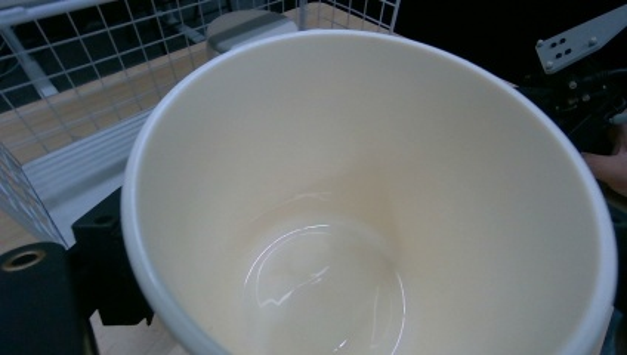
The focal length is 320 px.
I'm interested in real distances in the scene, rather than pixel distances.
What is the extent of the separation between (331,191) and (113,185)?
9.90 inches

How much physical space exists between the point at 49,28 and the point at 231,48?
7.010 ft

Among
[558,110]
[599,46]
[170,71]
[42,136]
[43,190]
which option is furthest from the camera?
[170,71]

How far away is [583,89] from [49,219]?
1.579 ft

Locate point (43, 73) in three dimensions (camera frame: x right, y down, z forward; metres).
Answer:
(-1.282, -0.497, 1.511)

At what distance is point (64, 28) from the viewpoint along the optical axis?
1789mm

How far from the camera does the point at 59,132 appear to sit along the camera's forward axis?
352mm

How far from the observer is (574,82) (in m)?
0.291

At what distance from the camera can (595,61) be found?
28.4 centimetres

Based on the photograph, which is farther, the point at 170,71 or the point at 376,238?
the point at 170,71

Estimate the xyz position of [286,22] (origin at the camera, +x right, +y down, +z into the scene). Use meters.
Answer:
(-0.024, -0.136, 0.280)

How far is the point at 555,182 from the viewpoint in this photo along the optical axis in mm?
78

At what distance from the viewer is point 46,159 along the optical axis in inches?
12.46

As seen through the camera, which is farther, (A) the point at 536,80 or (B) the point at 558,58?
(A) the point at 536,80

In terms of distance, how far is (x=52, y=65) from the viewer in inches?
62.81

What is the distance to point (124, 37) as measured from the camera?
5.958ft

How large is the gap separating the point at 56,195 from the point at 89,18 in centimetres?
214.5
